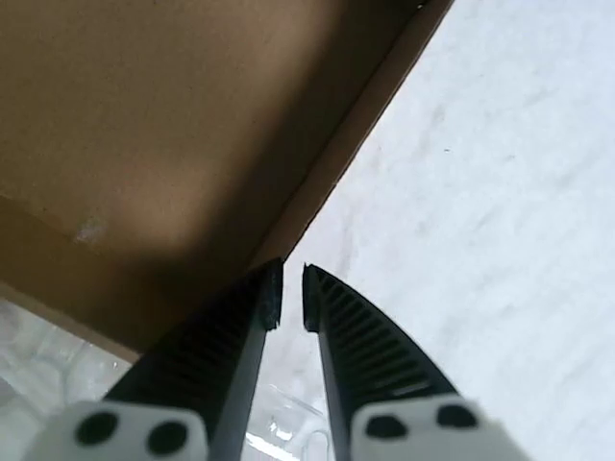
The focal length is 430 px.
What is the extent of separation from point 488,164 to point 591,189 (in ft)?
0.152

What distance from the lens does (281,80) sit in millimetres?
176

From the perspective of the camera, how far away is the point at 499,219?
0.603 feet

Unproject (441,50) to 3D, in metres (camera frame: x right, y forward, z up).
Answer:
(0.052, 0.180, 0.075)

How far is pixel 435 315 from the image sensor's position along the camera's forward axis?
18.4 cm

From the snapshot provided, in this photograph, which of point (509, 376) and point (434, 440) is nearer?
point (434, 440)

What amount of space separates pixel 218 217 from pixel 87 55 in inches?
3.11

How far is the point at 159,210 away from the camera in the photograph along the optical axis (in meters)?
0.176

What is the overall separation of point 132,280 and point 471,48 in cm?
16.3

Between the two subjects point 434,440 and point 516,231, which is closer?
point 434,440

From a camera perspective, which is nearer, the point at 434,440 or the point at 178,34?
the point at 434,440

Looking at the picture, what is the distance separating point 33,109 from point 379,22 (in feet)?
0.460

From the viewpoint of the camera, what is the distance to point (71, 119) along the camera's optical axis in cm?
16.9

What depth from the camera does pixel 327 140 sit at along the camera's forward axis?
181 millimetres

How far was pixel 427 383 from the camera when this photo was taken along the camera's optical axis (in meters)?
0.090

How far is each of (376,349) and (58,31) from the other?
16.6 cm

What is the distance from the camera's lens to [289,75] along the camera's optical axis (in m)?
0.176

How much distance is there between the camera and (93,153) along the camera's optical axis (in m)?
0.171

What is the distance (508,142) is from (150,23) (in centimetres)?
15.1

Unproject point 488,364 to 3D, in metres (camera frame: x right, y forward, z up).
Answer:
(0.074, 0.188, -0.058)

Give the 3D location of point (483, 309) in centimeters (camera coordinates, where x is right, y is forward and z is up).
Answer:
(7.1, 18.6, -3.4)
